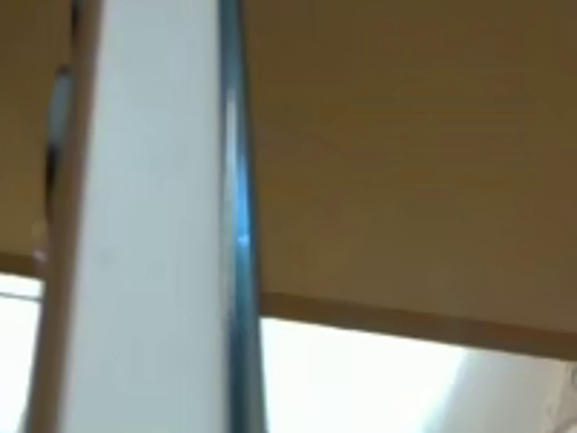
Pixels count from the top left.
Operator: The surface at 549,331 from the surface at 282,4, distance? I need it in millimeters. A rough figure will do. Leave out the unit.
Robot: 456
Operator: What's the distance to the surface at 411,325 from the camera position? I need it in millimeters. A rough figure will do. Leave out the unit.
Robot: 1036
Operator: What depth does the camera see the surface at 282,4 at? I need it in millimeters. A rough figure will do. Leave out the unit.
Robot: 907
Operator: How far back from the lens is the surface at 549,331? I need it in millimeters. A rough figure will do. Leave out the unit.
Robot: 1048
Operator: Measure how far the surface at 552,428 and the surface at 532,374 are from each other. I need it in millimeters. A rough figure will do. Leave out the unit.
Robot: 189
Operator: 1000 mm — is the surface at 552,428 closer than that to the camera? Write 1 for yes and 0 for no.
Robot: 0
